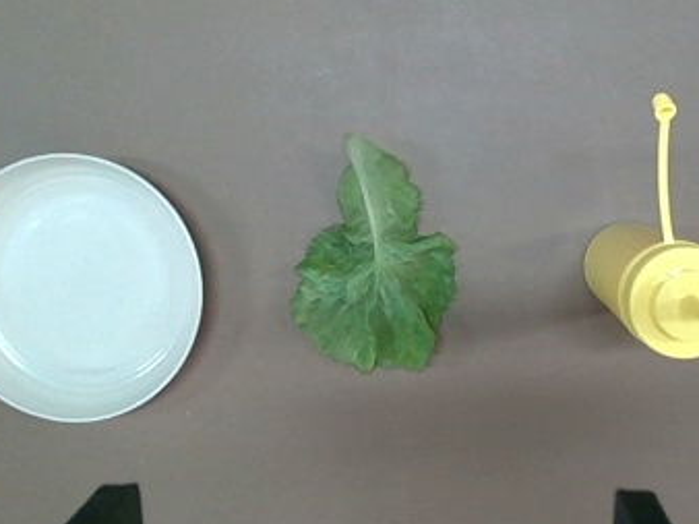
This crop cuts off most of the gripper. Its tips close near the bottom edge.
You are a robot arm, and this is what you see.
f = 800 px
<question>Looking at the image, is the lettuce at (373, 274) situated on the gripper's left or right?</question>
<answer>Left</answer>
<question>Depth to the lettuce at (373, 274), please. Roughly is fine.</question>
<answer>Approximately 0.58 meters</answer>
